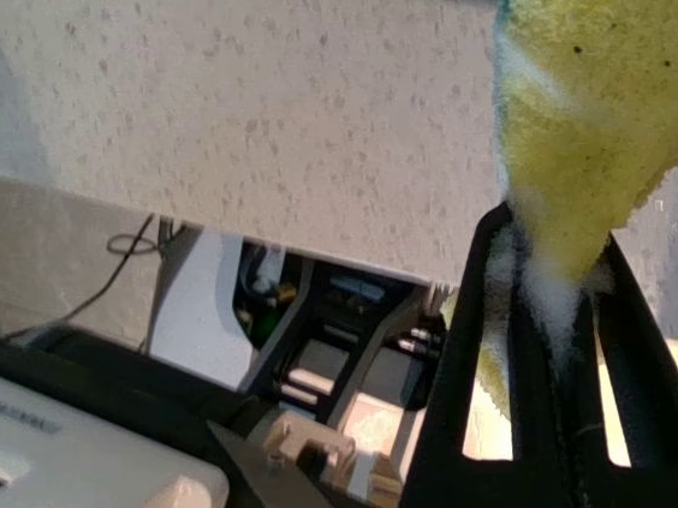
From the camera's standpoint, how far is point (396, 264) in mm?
283

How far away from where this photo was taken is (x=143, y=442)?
406 millimetres

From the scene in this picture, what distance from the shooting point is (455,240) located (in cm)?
27.1

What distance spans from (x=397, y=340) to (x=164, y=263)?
35.0 centimetres

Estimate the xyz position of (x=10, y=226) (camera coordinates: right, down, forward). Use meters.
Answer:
(-0.603, -0.051, 1.562)

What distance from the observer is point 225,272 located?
1.118 m

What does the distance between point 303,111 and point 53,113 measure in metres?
0.101

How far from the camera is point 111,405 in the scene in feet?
1.418

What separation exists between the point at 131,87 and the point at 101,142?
2.7cm

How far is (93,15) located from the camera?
28.7 centimetres

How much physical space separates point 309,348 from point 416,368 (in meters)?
0.214

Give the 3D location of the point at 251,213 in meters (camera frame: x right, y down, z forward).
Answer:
(-0.031, -0.015, 0.298)

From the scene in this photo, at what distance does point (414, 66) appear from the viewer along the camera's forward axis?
253 millimetres

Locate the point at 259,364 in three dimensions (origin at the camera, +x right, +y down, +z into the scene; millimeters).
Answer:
(-92, 132, 955)

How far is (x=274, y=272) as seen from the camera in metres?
1.084

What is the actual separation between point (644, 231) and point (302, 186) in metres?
0.121

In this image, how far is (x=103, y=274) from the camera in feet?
4.940
